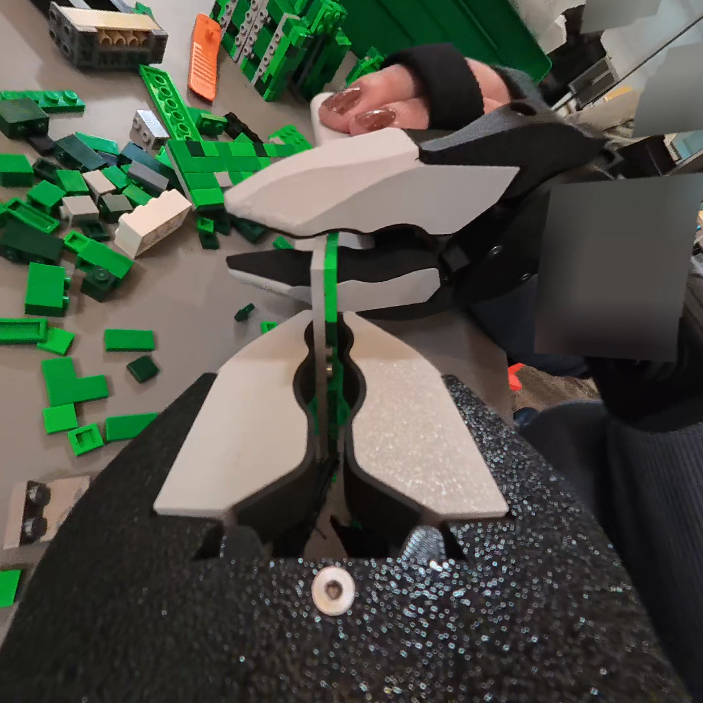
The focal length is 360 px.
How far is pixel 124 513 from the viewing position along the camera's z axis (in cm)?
6.1

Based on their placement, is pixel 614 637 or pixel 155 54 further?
pixel 155 54

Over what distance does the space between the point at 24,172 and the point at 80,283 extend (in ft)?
0.142

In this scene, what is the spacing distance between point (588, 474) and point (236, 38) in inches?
17.70

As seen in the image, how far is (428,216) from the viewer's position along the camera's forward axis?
0.397 feet

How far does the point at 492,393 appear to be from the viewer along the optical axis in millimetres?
299

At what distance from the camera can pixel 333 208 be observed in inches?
4.02

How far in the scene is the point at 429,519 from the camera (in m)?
0.065

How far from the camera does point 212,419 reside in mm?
80

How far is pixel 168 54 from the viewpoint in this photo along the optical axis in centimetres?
20.7

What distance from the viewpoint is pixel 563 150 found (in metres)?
0.120

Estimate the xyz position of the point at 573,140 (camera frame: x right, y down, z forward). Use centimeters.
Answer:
(7.0, -6.7, 11.7)

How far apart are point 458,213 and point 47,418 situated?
0.149m

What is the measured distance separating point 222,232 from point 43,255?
3.18 inches

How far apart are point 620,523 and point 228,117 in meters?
0.405

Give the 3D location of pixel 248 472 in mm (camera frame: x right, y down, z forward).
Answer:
(-20, 24, 69)

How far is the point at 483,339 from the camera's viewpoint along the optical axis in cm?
32.8

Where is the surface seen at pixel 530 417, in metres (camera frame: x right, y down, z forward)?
(0.225, 0.083, 0.477)

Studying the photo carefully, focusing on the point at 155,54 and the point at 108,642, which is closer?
the point at 108,642

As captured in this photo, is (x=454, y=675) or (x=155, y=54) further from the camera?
(x=155, y=54)

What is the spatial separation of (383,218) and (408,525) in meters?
0.087
